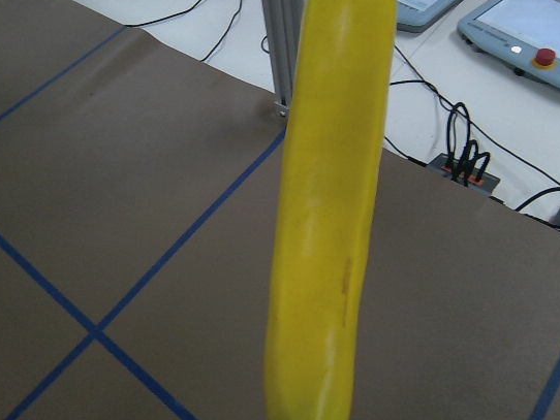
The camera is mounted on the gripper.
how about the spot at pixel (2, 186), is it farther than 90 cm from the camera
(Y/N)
N

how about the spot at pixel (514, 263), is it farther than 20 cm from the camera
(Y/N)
Y

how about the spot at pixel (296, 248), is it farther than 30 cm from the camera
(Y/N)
N

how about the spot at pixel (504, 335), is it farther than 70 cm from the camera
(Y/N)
N

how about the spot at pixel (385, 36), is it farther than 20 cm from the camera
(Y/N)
N

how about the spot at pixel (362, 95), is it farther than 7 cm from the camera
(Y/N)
Y

